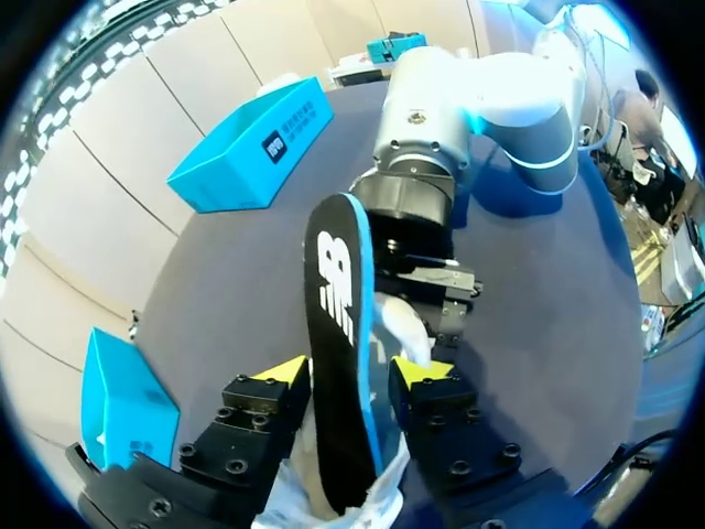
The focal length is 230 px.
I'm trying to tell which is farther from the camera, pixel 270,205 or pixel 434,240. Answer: pixel 270,205
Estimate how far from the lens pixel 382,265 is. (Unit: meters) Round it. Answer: 0.17
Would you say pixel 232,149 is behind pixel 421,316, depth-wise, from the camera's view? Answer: Yes
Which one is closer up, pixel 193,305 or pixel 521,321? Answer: pixel 521,321
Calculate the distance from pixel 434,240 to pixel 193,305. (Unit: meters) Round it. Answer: 0.42
